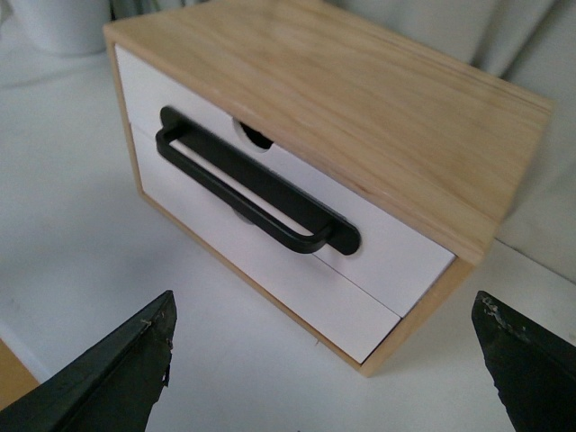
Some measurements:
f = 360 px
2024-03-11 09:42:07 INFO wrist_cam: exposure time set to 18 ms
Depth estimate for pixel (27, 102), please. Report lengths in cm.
57.4 cm
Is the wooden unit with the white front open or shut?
The wooden unit is shut.
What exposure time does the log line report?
The log line reports an exposure time of 18 ms.
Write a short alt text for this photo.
A wooden box with white front panels and a black handle sits on a pale surface, seen between two dark gripper fingers.
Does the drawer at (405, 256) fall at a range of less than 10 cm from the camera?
No
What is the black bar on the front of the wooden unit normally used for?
Gripping and pulling
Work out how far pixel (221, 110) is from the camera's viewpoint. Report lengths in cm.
27.3 cm
